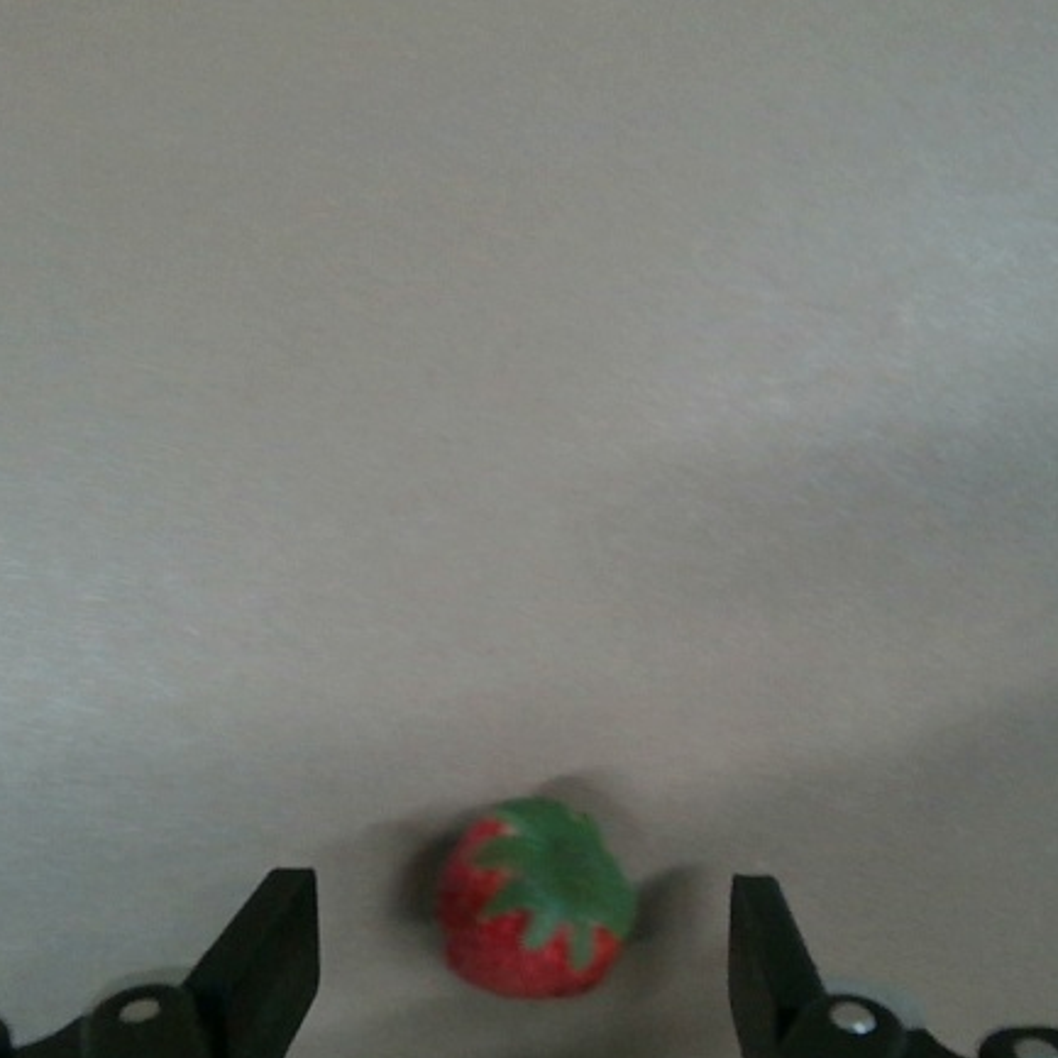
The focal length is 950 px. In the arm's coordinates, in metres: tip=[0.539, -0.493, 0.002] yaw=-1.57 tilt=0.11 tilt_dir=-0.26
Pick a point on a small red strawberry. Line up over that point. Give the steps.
Small red strawberry: at (538, 902)
Where the gripper would land: (522, 947)
Offset right in the picture ≈ 0.004 m
Offset up in the picture ≈ 0.012 m
Picture right, in the arm's axes = (cos(yaw), sin(yaw)) = (cos(-1.57), sin(-1.57)) = (0.001, -1.000)
Picture up, in the arm's axes = (-sin(yaw), cos(yaw)) = (1.000, 0.001)
Move = offset right · picture right + offset up · picture up = 0.004 · (0.001, -1.000) + 0.012 · (1.000, 0.001) = (0.012, -0.004) m
Goal = tip + move = (0.539, -0.493) + (0.012, -0.004) = (0.551, -0.497) m
Distance to move = √(0.012² + (-0.004)²) = 0.013 m
Lined up before moving (within 0.02 m)? 0.013 < 0.02, so yes
